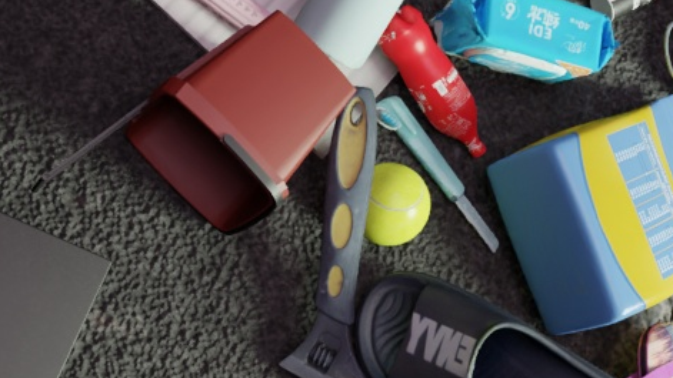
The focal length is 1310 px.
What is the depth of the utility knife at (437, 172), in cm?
108.6
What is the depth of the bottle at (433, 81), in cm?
108.2
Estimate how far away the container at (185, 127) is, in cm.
94.3
